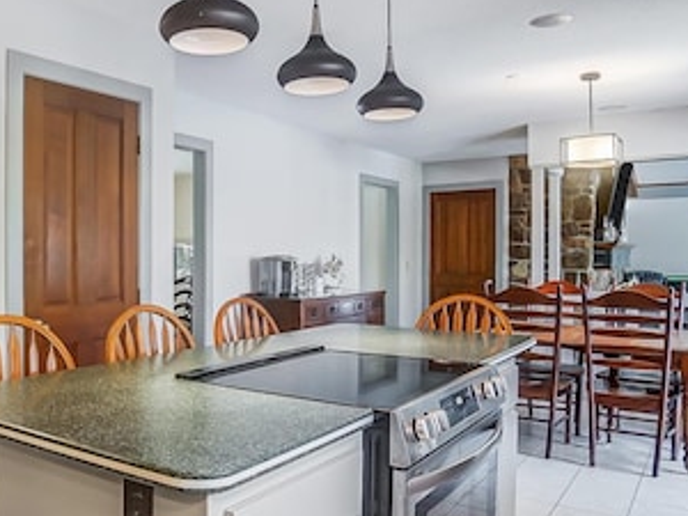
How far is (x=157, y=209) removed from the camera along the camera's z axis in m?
3.58

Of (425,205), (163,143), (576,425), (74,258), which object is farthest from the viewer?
(425,205)

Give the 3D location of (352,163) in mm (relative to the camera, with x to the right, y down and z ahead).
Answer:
(27, -968, 7194)

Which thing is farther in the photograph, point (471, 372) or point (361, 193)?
point (361, 193)

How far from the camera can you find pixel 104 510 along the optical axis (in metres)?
1.22

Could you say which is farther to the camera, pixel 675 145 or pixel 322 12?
pixel 675 145

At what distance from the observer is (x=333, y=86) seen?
93.7 inches

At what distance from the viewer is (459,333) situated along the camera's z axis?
3043mm

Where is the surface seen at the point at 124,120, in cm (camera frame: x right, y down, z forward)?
(-113, -71, 336)

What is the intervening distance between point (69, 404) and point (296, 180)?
16.1 feet

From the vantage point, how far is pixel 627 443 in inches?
196

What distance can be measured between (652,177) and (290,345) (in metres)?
6.94

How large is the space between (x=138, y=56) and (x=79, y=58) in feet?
1.29

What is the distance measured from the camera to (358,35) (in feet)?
12.4

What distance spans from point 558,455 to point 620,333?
2.80 ft

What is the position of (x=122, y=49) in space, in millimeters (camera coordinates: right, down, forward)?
(-1140, -1072, 3353)

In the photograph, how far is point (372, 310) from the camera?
258 inches

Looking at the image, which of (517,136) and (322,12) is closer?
(322,12)

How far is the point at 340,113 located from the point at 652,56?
7.20 feet

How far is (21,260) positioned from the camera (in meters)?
2.80

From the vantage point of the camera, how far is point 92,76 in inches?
125

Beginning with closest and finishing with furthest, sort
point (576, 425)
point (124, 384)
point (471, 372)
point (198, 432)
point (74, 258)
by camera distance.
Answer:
point (198, 432) → point (124, 384) → point (471, 372) → point (74, 258) → point (576, 425)

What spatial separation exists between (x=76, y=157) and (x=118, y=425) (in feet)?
6.92
